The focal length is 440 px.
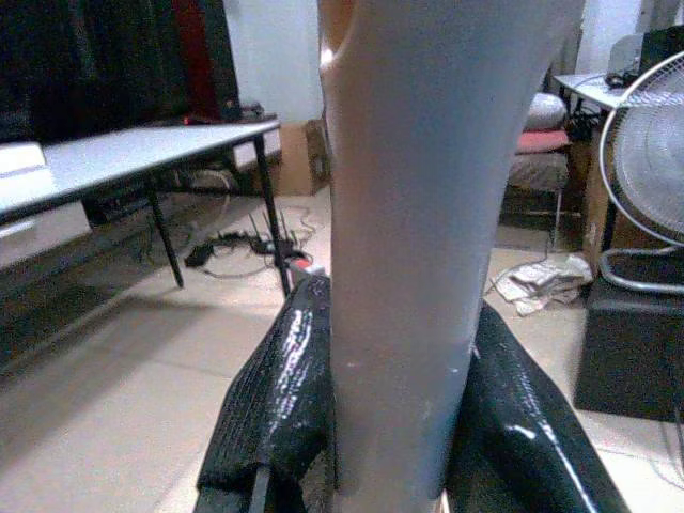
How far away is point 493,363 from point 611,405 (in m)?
1.122

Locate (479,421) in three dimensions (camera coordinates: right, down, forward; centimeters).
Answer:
(1.9, 2.3, 6.0)

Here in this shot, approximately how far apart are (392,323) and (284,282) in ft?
4.812

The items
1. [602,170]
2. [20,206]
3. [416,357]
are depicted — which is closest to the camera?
[416,357]

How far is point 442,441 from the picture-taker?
0.066 metres

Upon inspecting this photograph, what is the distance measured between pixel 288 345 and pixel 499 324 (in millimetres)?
35

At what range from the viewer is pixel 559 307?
137.4 cm

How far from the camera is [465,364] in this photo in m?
0.061

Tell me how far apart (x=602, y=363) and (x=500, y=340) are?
1.040 metres

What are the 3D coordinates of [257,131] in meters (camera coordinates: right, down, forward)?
(-0.257, -0.370, 1.266)

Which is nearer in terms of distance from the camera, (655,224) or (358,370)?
(358,370)

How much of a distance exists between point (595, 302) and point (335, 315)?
1000 mm

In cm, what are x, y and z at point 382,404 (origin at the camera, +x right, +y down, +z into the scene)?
(0.5, 2.0, 6.0)

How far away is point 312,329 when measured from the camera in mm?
67

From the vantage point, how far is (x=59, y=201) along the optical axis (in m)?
0.784

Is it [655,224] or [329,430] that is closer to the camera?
[329,430]

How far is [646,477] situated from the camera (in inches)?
33.52

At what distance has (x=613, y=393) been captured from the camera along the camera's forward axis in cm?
96.1

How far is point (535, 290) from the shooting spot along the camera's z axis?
4.682 feet

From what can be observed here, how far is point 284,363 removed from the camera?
6.2 centimetres

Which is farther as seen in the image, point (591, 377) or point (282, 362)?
point (591, 377)

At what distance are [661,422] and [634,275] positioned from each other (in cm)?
32.7

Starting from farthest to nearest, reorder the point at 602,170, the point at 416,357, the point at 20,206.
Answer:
the point at 602,170, the point at 20,206, the point at 416,357
